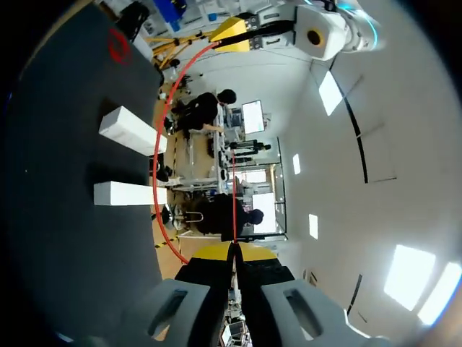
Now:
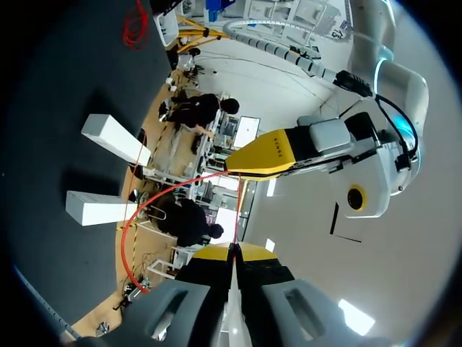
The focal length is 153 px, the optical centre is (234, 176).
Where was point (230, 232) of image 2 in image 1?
[271, 216]
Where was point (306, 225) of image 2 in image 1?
[340, 184]
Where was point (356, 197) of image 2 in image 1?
[313, 36]
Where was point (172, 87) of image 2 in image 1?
[167, 100]
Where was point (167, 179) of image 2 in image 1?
[194, 185]
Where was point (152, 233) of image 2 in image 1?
[195, 239]
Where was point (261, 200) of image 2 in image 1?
[291, 180]
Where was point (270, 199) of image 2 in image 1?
[298, 176]
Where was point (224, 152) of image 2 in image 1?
[240, 145]
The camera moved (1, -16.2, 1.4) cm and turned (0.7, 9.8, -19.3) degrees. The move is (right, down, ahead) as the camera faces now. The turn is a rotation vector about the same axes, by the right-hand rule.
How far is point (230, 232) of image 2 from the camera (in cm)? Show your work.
In image 1: (271, 216)
Lens distortion: small
Without the rotation = (271, 216) rotated by (-0.7, -9.8, 19.3) degrees = (229, 223)
Disparity in y = 223 - 232 = -9 px, too small to triangulate
Depth ~ 221.4 cm
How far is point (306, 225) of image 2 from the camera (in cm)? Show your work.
In image 1: (340, 184)
Lens distortion: too large to triangulate
Depth ~ 230.9 cm
